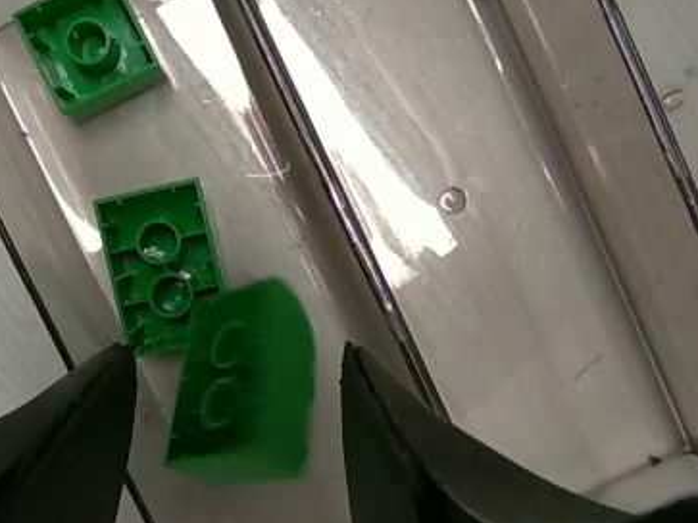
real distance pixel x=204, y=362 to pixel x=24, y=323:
0.074 m
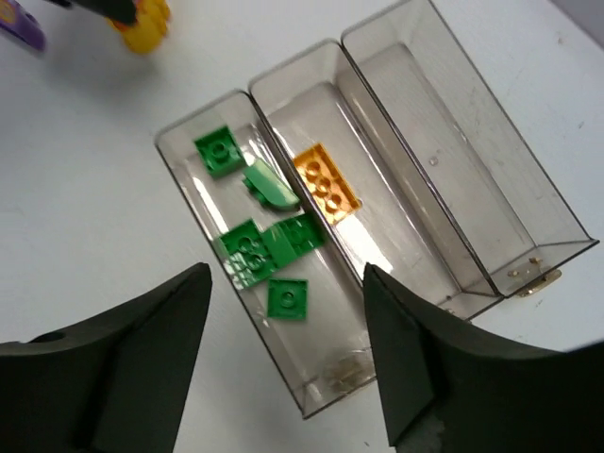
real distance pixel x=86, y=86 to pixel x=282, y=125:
0.186 m
